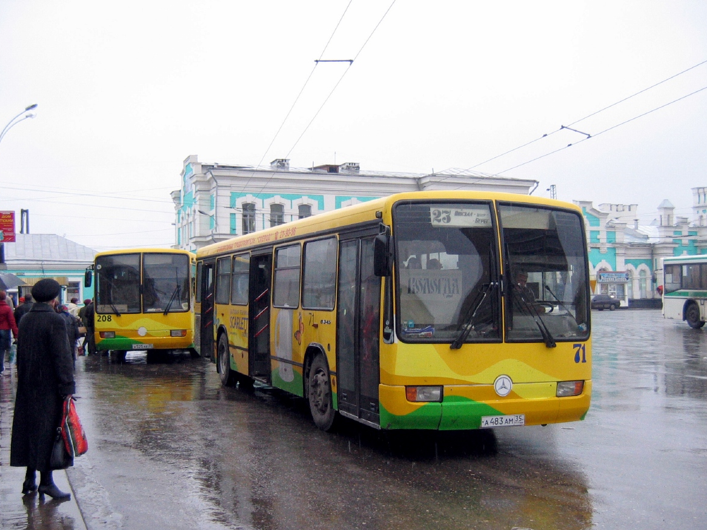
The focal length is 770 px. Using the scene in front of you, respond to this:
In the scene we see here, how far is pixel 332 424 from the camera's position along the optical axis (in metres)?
9.11

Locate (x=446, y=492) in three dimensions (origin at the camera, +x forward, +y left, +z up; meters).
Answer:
(6.51, -0.78, -1.91)

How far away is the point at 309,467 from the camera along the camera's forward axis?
24.4 feet

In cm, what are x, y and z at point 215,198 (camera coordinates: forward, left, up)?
(4950, 881, 427)

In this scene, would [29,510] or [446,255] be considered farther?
[446,255]

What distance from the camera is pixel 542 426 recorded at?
9.81 metres

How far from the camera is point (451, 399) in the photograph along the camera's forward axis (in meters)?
7.49

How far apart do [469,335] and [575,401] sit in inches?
54.7

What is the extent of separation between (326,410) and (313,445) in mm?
778

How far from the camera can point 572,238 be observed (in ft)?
27.0

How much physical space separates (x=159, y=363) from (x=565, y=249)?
1431 cm

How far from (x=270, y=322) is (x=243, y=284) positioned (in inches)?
64.9

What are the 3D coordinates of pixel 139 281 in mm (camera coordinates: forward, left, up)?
(19320, 5349, -424)

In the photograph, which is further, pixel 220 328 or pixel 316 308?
pixel 220 328

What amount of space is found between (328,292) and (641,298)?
208 ft

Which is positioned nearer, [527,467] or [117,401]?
[527,467]

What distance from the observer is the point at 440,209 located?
7.83 metres

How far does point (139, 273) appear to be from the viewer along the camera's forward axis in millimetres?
19398

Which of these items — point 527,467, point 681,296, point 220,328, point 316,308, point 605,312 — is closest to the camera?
point 527,467

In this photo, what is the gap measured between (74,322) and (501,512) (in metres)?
10.5

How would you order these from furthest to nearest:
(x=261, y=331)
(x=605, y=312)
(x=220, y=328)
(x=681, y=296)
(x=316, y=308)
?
(x=605, y=312), (x=681, y=296), (x=220, y=328), (x=261, y=331), (x=316, y=308)

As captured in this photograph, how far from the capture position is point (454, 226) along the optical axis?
779cm

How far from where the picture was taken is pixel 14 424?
6109mm
